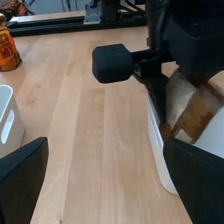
Tell me the sideways offset of the small brown-orange packet seen at 195,112 relative to the end effector.
A: right: 101mm
B: left: 101mm
Answer:
A
fingertips to the small brown-orange packet seen at 195,112, forward component along the approach axis only?
A: 99mm
B: 163mm
Answer:
A
